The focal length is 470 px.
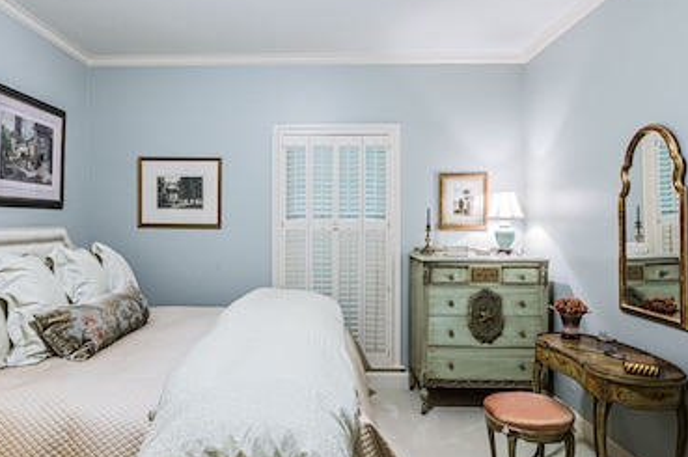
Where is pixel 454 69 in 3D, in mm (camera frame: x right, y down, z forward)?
(887, -1315, 3925)

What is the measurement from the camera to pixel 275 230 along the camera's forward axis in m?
3.88

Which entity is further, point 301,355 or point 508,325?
point 508,325

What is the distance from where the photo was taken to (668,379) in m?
2.15

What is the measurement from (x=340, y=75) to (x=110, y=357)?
2788mm

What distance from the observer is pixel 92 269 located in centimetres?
274

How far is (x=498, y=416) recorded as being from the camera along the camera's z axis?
234 cm

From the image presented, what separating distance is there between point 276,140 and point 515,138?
6.48 feet

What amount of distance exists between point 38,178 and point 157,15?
1412mm

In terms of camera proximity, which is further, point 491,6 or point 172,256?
point 172,256

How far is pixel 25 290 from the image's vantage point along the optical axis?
2.14 meters

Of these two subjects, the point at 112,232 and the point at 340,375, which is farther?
the point at 112,232

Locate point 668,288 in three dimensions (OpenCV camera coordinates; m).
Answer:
(1.55, 0.28, 2.40)

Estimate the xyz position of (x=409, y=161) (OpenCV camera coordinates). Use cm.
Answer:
(52, -56, 393)

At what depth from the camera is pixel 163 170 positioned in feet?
12.6

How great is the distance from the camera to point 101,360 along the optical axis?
2.05 metres

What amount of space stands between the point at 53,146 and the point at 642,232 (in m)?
3.83

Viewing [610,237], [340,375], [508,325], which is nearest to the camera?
[340,375]

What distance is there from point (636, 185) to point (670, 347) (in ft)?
2.74

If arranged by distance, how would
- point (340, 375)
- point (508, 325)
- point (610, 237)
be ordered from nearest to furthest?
1. point (340, 375)
2. point (610, 237)
3. point (508, 325)

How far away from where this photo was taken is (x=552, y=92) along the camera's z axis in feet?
11.5

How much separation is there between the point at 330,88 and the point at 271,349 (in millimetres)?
2636

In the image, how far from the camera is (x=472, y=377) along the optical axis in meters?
3.42
